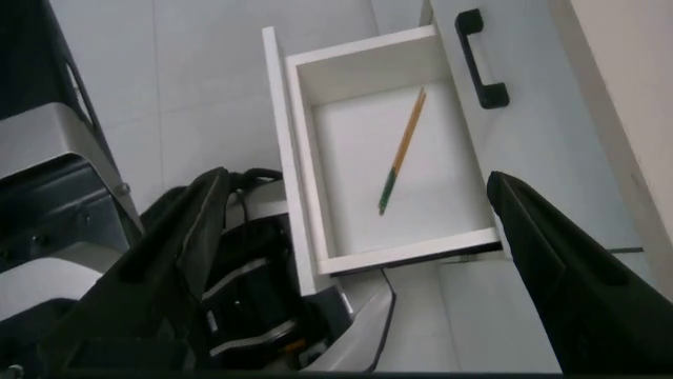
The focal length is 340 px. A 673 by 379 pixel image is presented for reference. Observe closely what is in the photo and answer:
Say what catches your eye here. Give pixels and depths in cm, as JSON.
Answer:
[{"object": "open drawer", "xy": [291, 158], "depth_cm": 44.5}, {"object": "chopsticks", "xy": [402, 150], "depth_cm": 59.5}]

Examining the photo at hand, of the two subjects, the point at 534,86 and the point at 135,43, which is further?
the point at 135,43

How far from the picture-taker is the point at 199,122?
1.090m

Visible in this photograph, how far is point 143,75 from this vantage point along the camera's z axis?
3.852 ft

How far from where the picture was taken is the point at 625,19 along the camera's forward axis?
0.603ft

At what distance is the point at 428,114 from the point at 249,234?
17.88 inches

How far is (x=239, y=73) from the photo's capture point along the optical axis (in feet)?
3.604

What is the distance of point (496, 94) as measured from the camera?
30.1cm

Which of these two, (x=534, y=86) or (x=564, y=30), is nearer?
(x=564, y=30)

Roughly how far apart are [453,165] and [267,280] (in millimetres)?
470

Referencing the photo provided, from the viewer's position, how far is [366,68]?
55.1 cm

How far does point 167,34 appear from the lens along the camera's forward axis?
1.189 m

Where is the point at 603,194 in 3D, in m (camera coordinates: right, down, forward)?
(0.156, 0.004, 0.200)

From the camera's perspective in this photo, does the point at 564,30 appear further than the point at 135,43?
No

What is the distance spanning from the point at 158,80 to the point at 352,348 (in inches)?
41.20

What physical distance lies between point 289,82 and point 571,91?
1.243ft

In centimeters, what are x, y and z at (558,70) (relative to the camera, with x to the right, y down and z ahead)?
(14.1, -7.5, 21.6)

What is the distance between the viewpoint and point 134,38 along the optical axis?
47.86 inches
